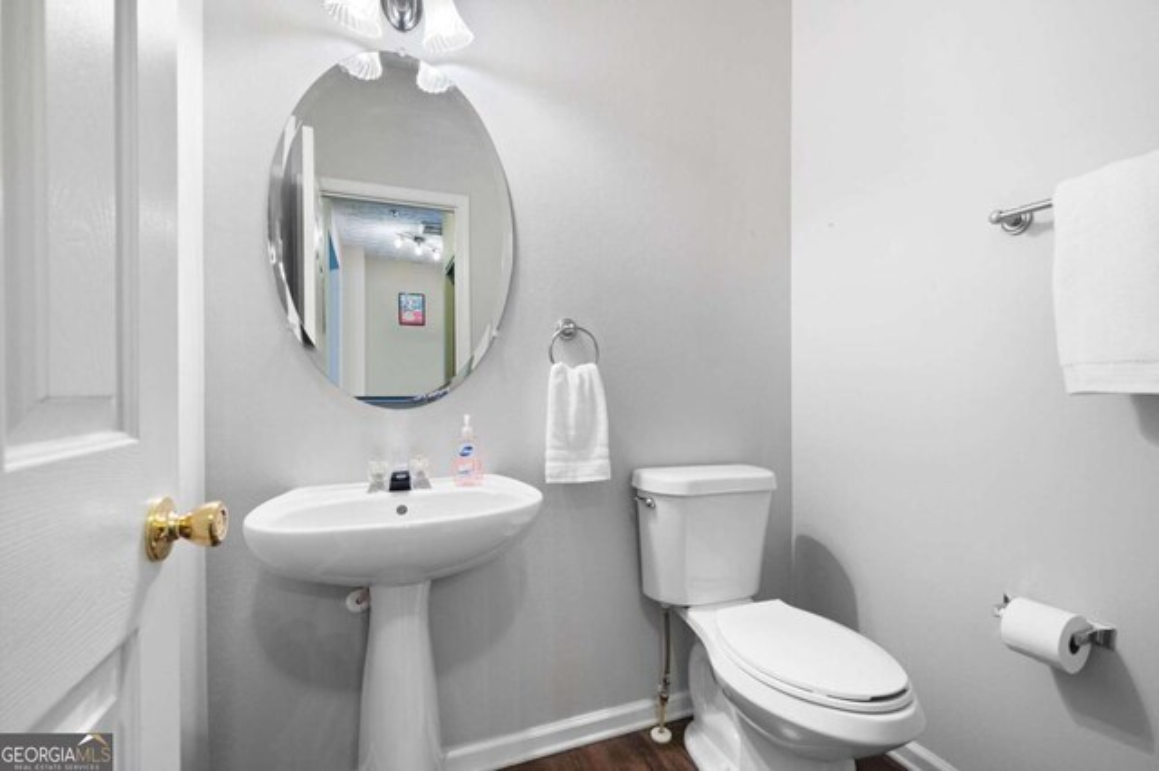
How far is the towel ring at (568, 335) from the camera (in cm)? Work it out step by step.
Edges: (547, 347), (600, 347)
Real span ≈ 16.0 cm
Span in pixels = 600 - 547 = 53 px
Focal length ≈ 510 px
Depth = focal length * real span / span in pixels = 510 * 16.0 / 53 = 154.0 cm
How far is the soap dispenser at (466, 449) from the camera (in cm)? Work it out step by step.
Edges: (465, 413), (468, 485)
Real span ≈ 19.3 cm
Span in pixels = sqrt((468 - 465)^2 + (485 - 413)^2) = 72 px
Depth = focal length * real span / span in pixels = 510 * 19.3 / 72 = 136.7 cm
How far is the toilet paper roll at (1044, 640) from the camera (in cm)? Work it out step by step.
Edges: (998, 615), (1091, 646)
Real span ≈ 20.3 cm
Span in pixels = sqrt((1091 - 998)^2 + (646 - 615)^2) = 98 px
Depth = focal length * real span / span in pixels = 510 * 20.3 / 98 = 105.6 cm
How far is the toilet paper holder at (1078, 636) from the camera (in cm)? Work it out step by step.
Edges: (994, 609), (1115, 646)
Real span ≈ 26.2 cm
Span in pixels = sqrt((1115 - 994)^2 + (646 - 609)^2) = 127 px
Depth = focal length * real span / span in pixels = 510 * 26.2 / 127 = 105.2 cm
